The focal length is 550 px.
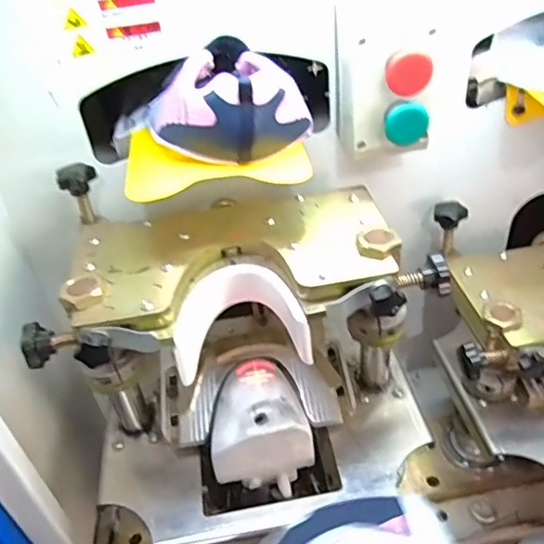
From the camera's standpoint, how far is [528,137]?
23.76 inches

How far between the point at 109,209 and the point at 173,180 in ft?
0.442

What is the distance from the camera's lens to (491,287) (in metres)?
0.599

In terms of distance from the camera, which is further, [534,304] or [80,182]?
[534,304]

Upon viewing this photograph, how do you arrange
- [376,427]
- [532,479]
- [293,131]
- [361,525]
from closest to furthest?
[361,525] < [293,131] < [376,427] < [532,479]

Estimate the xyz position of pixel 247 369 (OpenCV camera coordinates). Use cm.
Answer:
(-2.4, 9.7, 54.2)

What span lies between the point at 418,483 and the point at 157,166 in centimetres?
47.7

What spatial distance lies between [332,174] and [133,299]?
0.262 m

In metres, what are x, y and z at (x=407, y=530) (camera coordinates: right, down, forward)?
(0.083, 0.159, 0.338)

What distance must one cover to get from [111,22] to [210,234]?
0.199m

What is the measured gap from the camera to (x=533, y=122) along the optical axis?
1.927ft

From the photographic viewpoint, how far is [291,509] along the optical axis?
48.0 cm

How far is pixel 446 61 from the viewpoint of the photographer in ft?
1.773

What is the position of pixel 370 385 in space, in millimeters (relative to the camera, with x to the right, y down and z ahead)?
(103, 118, 570)

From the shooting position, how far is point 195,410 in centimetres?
53.4

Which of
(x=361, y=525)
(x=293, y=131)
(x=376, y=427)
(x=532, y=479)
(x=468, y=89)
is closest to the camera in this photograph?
(x=361, y=525)

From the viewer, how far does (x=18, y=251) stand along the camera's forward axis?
22.35 inches

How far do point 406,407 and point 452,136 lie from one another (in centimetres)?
28.9

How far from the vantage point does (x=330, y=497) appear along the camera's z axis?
1.565 feet

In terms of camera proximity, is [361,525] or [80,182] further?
[80,182]

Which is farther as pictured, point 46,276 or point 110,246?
point 46,276

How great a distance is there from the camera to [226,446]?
0.487 meters

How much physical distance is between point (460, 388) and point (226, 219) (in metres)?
0.323
